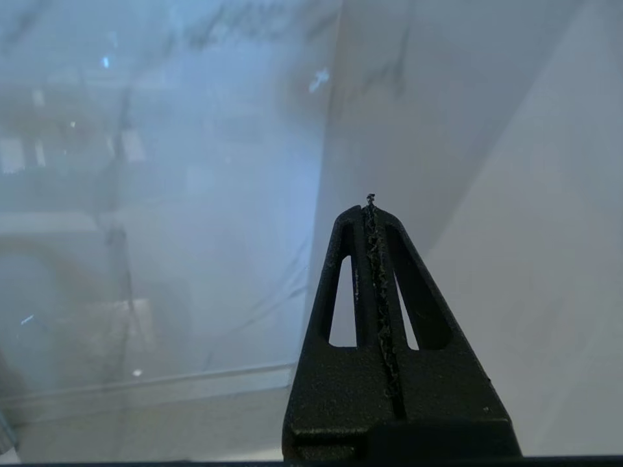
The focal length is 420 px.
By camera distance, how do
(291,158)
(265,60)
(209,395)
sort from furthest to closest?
(209,395), (291,158), (265,60)

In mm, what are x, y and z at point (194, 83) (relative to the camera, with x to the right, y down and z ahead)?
(-134, -171, 482)

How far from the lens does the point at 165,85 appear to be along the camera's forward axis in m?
0.477

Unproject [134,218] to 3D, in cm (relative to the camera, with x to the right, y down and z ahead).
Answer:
(-22.7, -1.9, 54.5)

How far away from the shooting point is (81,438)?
1.988ft

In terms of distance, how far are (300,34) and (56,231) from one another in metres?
0.378

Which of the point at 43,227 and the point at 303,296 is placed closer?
the point at 43,227

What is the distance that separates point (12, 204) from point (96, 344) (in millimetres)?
230

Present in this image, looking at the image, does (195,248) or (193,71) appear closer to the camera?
(193,71)

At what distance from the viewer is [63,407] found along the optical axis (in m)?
0.633

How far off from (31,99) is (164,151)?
14.0 cm

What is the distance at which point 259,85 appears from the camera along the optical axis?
0.482 meters

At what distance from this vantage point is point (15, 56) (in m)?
0.426

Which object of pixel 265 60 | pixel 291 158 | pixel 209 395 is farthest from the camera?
pixel 209 395

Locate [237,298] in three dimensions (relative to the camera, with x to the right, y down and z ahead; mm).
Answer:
(-114, 98, 644)

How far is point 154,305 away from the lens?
0.614 meters

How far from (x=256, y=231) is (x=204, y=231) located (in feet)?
0.230

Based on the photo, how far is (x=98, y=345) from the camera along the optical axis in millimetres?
616

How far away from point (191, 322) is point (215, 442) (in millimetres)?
182

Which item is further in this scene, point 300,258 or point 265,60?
point 300,258

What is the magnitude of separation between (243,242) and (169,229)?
100mm

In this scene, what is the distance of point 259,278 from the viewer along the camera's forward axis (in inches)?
25.09

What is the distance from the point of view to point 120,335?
620 millimetres
